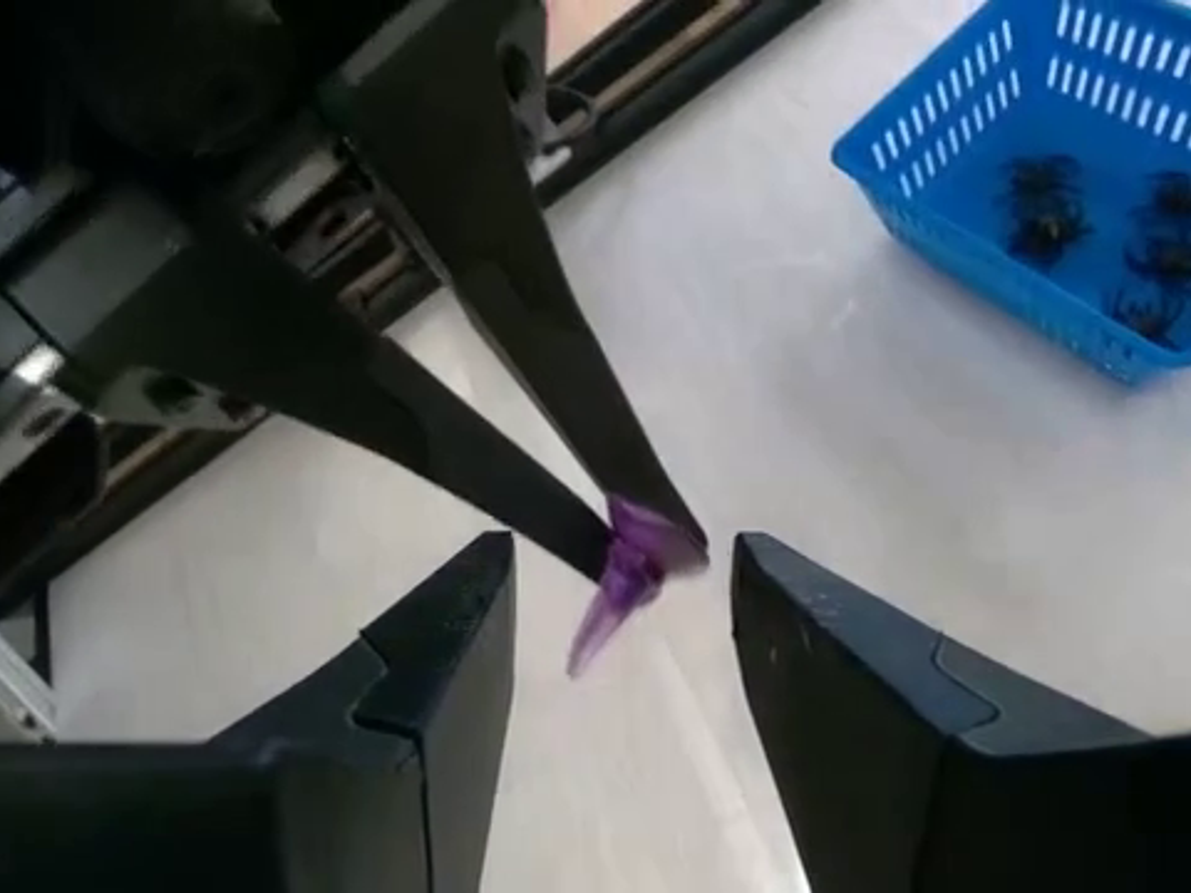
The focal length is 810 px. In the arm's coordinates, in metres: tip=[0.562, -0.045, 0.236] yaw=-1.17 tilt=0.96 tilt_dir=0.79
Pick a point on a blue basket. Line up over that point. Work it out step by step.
Blue basket: pixel (1135, 85)
Going straight down, the gripper lands at: (647, 585)
Offset right in the picture ≈ 0.138 m
Offset up in the picture ≈ 0.241 m
Picture right, in the arm's axes = (cos(yaw), sin(yaw)) = (cos(-1.17), sin(-1.17)) = (0.390, -0.921)
Picture up, in the arm's axes = (-sin(yaw), cos(yaw)) = (0.921, 0.390)
Move = offset right × picture right + offset up × picture up = 0.138 × (0.390, -0.921) + 0.241 × (0.921, 0.390) = (0.276, -0.033) m
Target = tip + move = (0.562, -0.045) + (0.276, -0.033) = (0.838, -0.078) m
Length of the move = √(0.276² + (-0.033)²) = 0.278 m
Lined up before the move (within 0.02 m)? 0.278 ≥ 0.02, so no
